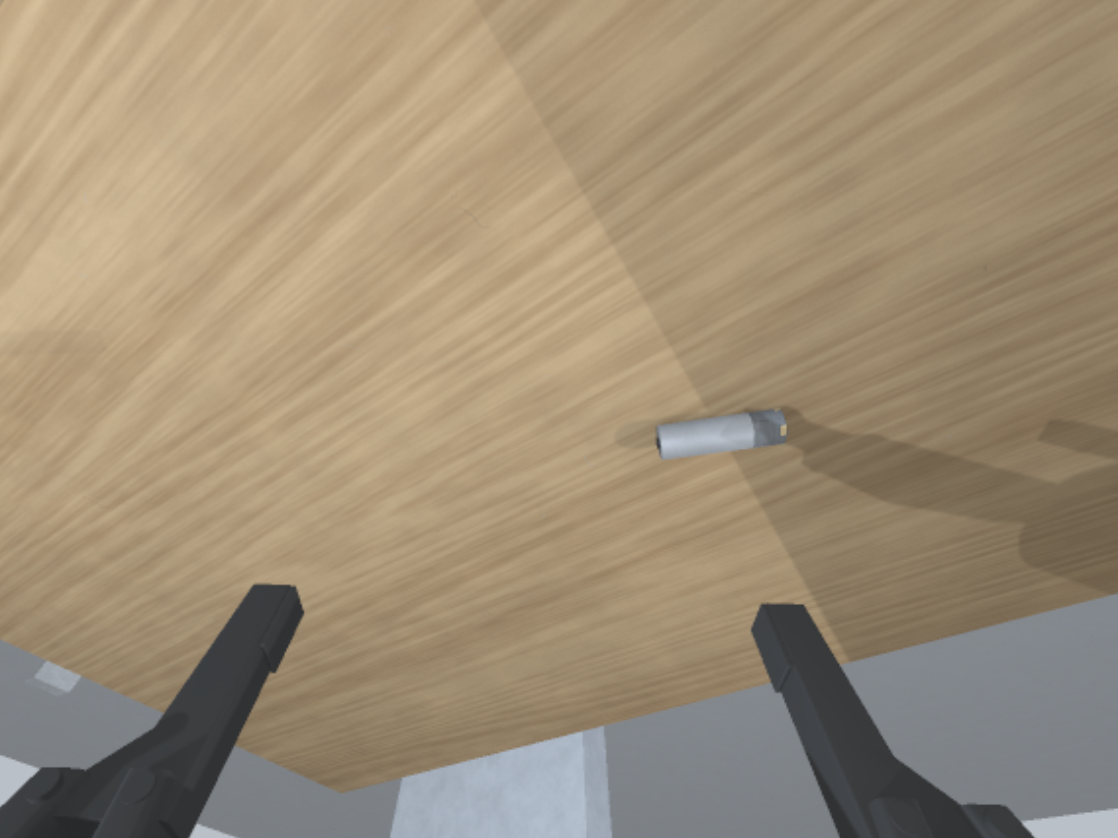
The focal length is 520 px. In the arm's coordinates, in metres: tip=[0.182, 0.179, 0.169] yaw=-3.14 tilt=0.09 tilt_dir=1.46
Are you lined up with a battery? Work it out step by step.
Battery: at (722, 434)
Spot straight below the gripper: (542, 294)
Offset right in the picture ≈ 0.107 m
Offset up in the picture ≈ -0.071 m
Picture right, in the arm's axes = (cos(yaw), sin(yaw)) = (cos(-3.14), sin(-3.14)) = (-1.000, -0.002)
Picture up, in the arm's axes = (-sin(yaw), cos(yaw)) = (0.002, -1.000)
Move = offset right * picture right + offset up * picture up = 0.107 * (-1.000, -0.002) + (-0.071) * (0.002, -1.000) = (-0.107, 0.071) m
Goal = tip + move = (0.182, 0.179) + (-0.107, 0.071) = (0.075, 0.250) m
Distance to move = sqrt((-0.107)^2 + 0.071^2) = 0.128 m
Lined up (within 0.02 m)? 0.128 >= 0.02, so no
